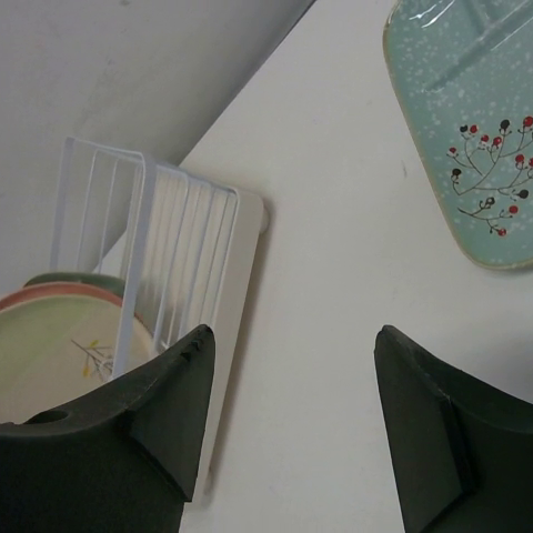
(1) To get the mint-green divided plate at <522, 93> to the rack at <144, 235>, which way does it have to go in the frame: down or up?
Solution: down
(2) In the picture, would the rack at <144, 235> be moved right or left to get to the mint-green divided plate at <522, 93>?
Solution: right
